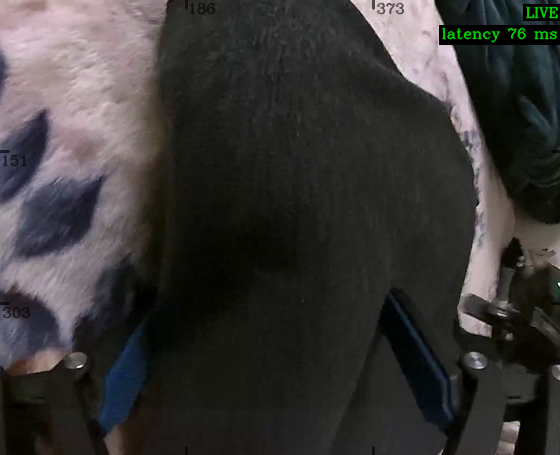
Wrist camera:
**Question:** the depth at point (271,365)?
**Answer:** 88 mm.

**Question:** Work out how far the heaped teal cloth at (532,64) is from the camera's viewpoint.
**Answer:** 294 mm.

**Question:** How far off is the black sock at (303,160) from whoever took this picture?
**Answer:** 91 mm.

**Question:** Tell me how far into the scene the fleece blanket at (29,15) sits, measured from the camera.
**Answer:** 68 mm.

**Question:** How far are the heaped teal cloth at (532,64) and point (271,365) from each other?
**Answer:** 461 mm.

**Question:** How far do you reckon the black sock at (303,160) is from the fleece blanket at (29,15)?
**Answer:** 105 mm.

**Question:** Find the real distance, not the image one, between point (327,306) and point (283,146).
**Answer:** 47 mm.

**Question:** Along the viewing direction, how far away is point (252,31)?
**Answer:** 88 mm.

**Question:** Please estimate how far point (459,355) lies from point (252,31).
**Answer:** 114 mm.

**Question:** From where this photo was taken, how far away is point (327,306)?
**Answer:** 93 mm.

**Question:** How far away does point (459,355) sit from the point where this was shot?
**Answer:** 79 mm.

